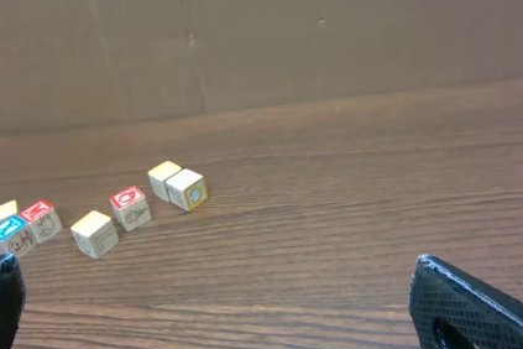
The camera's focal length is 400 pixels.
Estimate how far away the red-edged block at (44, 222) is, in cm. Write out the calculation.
Real size ≈ 4.1 cm
Opposite edges: (32, 204), (53, 235)
Size in pixels = sqrt((53 - 32)^2 + (235 - 204)^2) = 37 px
Distance from the camera = focal length * real size / size in pixels = 400 * 4.1 / 37 = 44.3 cm
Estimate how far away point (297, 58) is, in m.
0.60
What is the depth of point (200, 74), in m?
0.64
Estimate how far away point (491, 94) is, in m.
0.53
